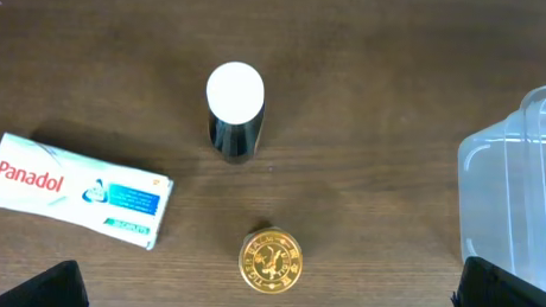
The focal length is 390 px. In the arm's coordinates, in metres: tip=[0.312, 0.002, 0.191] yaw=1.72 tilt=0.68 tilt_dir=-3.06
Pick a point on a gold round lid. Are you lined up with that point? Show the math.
Gold round lid: at (270, 254)
Going straight down, the gripper lands at: (260, 249)
Error right in the image ≈ 0.007 m
Error up in the image ≈ -0.003 m
Image right, in the arm's axes = (cos(yaw), sin(yaw)) = (cos(1.72), sin(1.72)) = (-0.149, 0.989)
Image up, in the arm's axes = (-sin(yaw), cos(yaw)) = (-0.989, -0.149)
Move = error right × image right + error up × image up = 0.007 × (-0.149, 0.989) + (-0.003) × (-0.989, -0.149) = (0.002, 0.007) m
New position = tip + move = (0.312, 0.002) + (0.002, 0.007) = (0.314, 0.009) m
Length of the move = √(0.002² + 0.007²) = 0.007 m
Lined up (within 0.02 m)? 0.007 < 0.02, so yes
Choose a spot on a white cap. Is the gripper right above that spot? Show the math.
White cap: at (235, 83)
Going straight down, the gripper lands at: (260, 249)
Error right in the image ≈ -0.015 m
Error up in the image ≈ 0.086 m
Image right, in the arm's axes = (cos(yaw), sin(yaw)) = (cos(1.72), sin(1.72)) = (-0.149, 0.989)
Image up, in the arm's axes = (-sin(yaw), cos(yaw)) = (-0.989, -0.149)
Move = error right × image right + error up × image up = -0.015 × (-0.149, 0.989) + 0.086 × (-0.989, -0.149) = (-0.083, -0.028) m
New position = tip + move = (0.312, 0.002) + (-0.083, -0.028) = (0.229, -0.026) m
Length of the move = √((-0.083)² + (-0.028)²) = 0.088 m
Lined up (within 0.02 m)? 0.088 ≥ 0.02, so no
